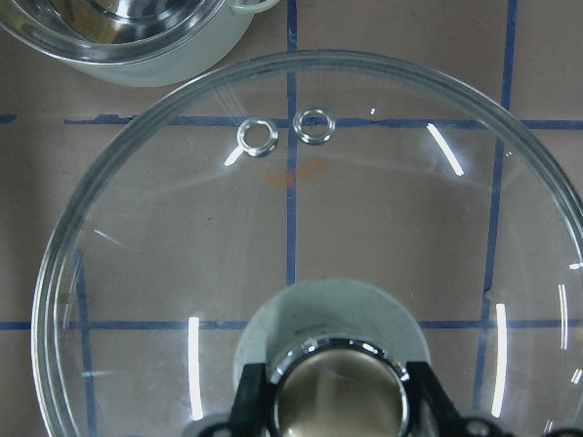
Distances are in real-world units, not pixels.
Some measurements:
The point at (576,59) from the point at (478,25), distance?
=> 11.6 cm
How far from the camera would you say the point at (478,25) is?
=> 48.7 cm
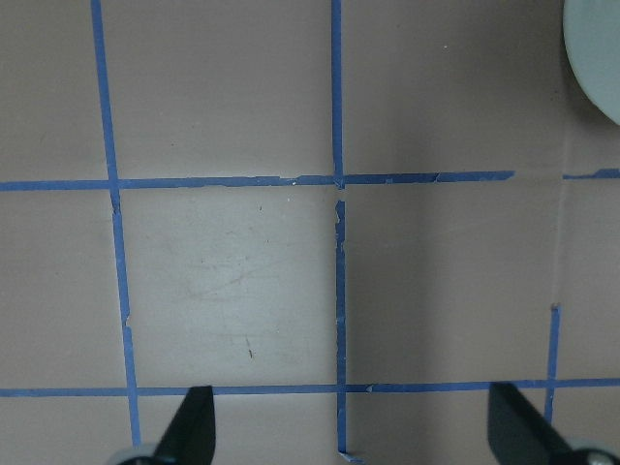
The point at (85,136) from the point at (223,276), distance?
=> 20.4 cm
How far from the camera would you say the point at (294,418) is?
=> 52.3 cm
